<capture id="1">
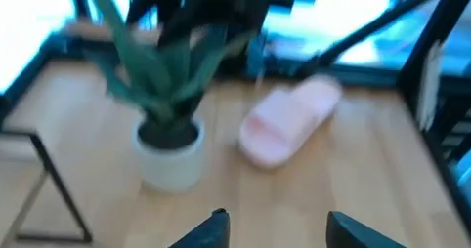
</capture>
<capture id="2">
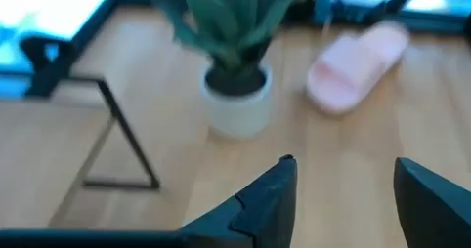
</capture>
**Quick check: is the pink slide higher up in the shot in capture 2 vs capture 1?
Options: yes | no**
yes

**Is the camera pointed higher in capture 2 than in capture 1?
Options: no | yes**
no

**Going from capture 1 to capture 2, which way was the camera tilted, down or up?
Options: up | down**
down

